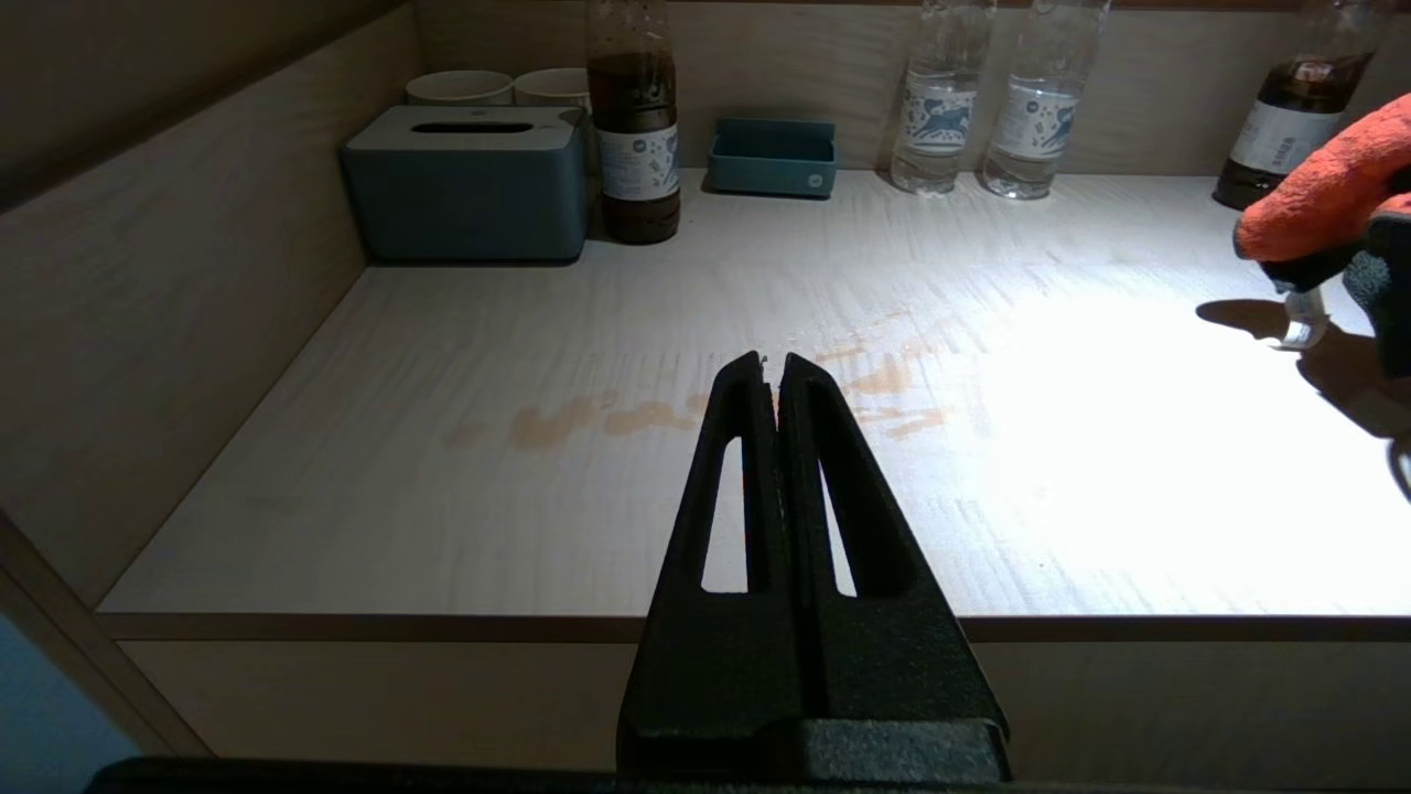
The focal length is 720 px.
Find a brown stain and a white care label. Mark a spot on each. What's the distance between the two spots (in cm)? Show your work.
Brown stain: at (541, 431), depth ~ 40.3 cm
White care label: at (634, 156), depth ~ 53.1 cm
Gap across the image ~ 20.3 cm
Depth gap = 53.1 - 40.3 = 12.8 cm
Distance = sqrt(gap across the image**2 + depth gap**2) = sqrt(20.3**2 + 12.8**2) = 24.0 cm
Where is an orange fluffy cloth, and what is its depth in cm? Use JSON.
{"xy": [1325, 229], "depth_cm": 40.6}
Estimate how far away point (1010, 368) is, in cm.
45.4
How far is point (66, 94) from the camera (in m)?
0.306
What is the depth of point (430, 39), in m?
0.631
